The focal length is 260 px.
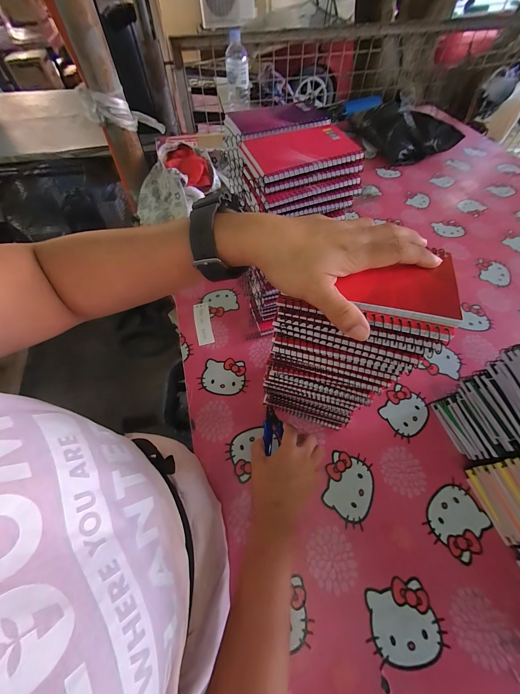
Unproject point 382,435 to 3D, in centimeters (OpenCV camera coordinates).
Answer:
(19.8, 14.3, 41.4)

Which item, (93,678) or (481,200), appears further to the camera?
(481,200)

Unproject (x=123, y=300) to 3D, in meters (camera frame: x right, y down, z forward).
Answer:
(-0.135, -0.046, 0.253)

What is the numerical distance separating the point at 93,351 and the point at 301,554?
1.455m

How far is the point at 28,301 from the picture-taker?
0.703ft

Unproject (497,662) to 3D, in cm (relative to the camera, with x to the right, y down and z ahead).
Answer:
(26.5, 35.1, 28.5)

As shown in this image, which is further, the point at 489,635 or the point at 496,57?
the point at 496,57

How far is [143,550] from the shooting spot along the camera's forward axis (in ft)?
0.583

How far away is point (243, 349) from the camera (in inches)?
19.73

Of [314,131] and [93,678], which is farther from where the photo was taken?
[314,131]

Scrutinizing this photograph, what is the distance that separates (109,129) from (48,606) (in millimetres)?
737

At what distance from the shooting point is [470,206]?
739 millimetres

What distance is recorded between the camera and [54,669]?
113 mm

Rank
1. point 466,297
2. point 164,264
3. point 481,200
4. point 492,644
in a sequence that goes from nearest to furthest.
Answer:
point 164,264 < point 492,644 < point 466,297 < point 481,200

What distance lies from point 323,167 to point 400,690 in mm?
591

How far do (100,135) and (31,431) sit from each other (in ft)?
5.286

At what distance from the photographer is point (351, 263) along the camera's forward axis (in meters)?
0.192

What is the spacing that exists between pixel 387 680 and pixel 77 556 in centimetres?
37.0

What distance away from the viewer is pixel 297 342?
0.830 feet

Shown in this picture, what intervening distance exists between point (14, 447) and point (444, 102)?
1827 millimetres

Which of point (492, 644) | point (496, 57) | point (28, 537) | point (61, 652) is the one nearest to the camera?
point (61, 652)

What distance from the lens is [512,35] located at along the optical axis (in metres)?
1.114

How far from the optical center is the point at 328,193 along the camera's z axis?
1.082ft
